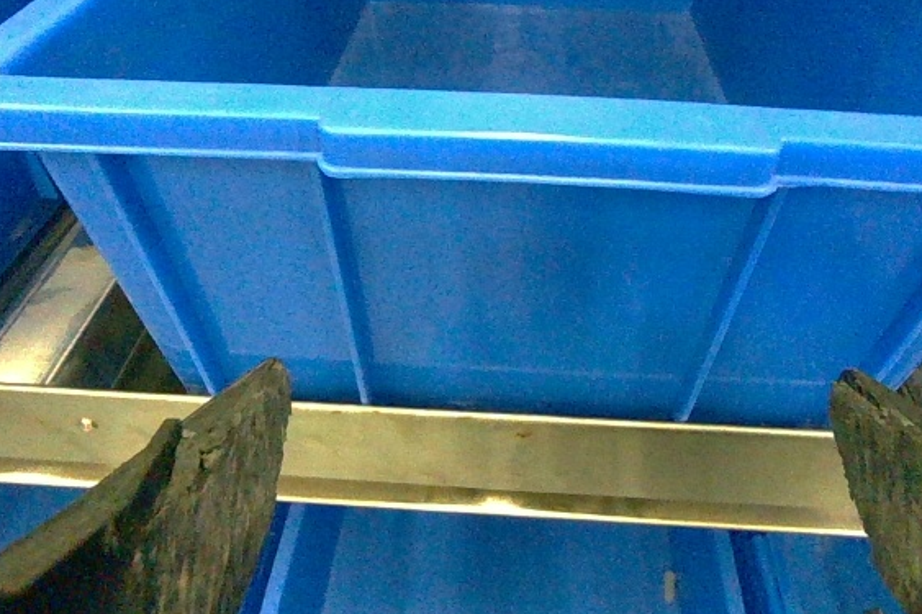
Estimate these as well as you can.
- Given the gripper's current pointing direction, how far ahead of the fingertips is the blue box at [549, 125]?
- About 3.1 in, forward only.
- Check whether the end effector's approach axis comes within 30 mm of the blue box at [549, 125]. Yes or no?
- Yes.
